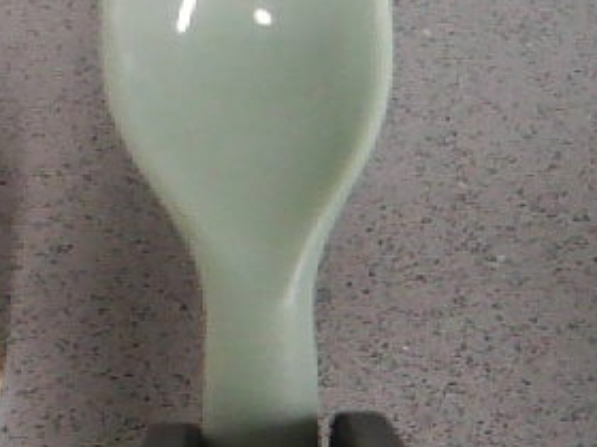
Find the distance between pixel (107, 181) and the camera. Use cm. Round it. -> 45
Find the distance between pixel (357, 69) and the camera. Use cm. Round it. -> 15
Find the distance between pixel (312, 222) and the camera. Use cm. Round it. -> 14
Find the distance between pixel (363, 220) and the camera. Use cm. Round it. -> 45
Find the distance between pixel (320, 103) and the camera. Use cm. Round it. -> 15
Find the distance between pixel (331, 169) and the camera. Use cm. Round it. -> 14
